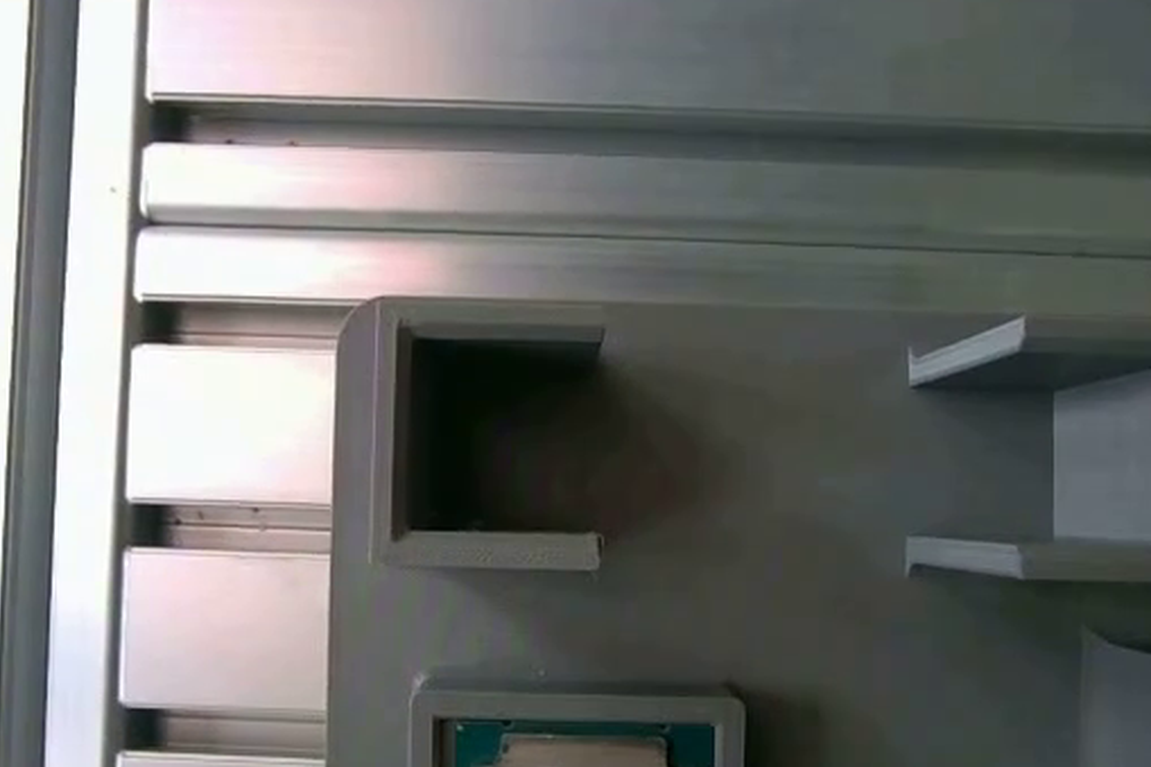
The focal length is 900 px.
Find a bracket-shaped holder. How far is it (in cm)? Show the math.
Location: (1149, 399)
Edge pixels: (1077, 581), (1080, 323)
Span in the image = √((1080 − 1077)² + (581 − 323)²) = 258 px
True span ≈ 3.7 cm
Distance from the camera = focal length × true span ÷ span in the image = 900 × 3.7 ÷ 258 = 12.9 cm
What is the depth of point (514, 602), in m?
0.17
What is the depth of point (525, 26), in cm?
17.6
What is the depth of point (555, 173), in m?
0.18
